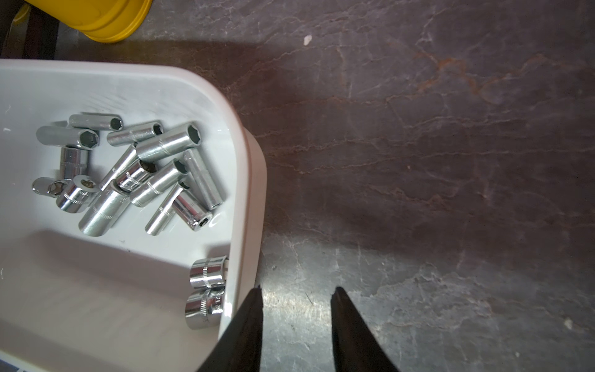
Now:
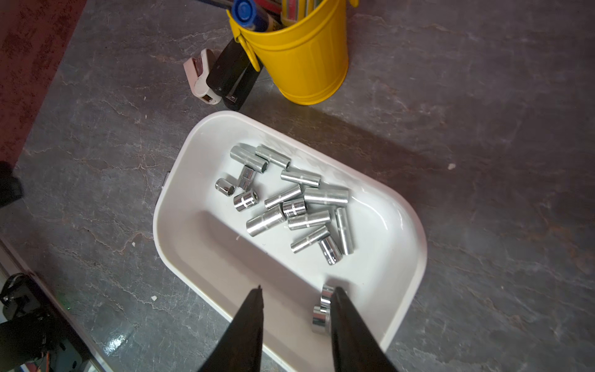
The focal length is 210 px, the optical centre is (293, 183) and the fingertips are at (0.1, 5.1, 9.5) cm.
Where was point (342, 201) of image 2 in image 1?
[183, 139]
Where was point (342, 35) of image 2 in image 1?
out of view
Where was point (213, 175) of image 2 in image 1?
[34, 179]
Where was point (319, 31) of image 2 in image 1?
out of view
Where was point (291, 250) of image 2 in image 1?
[148, 233]
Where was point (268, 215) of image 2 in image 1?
[100, 201]
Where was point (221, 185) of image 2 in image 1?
[42, 186]
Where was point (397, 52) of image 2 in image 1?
out of view
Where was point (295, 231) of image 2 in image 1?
[147, 206]
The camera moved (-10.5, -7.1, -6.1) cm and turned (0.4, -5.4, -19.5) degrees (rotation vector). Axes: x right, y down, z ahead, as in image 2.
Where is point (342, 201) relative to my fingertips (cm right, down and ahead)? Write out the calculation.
Same point in image 1: (183, 139)
Lens distortion: small
Without the rotation = (183, 139) rotated by (-0.4, 5.4, 19.5) degrees = (226, 113)
Disparity in x = 226 - 342 = -116 px
Pixels from centre = 226 - 293 = -67 px
Depth = (focal length * move right - pixels from centre * move ahead) / disparity = (210 * (-10.5) - (-67) * (-6.1)) / (-116) = (-2205 - 408.7) / (-116) = -2613.7 / (-116) = 22.5 cm
Right of the camera = (x - centre x) * depth / focal length = (342 - 293) * 22.5 / 210 = 5.2 cm
Down from the camera = (y - centre y) * depth / focal length = (201 - 183) * 22.5 / 210 = 1.9 cm
From the fingertips = (right, down, depth) - fingertips = (5.2, 1.9, 22.5) - (0.1, 5.1, 9.5) = (5.1, -3.2, 13.0) cm
Between the fingers? no
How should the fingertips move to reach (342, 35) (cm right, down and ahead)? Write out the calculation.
Same point in image 1: out of view, so can't triangulate
Depth ~ 19.8 cm
Right of the camera ~ 4.7 cm
Down from the camera ~ -13.1 cm
From the fingertips = (right, down, depth) - fingertips = (4.7, -13.1, 19.8) - (0.1, 5.1, 9.5) = (4.6, -18.2, 10.3) cm
Between the fingers? no
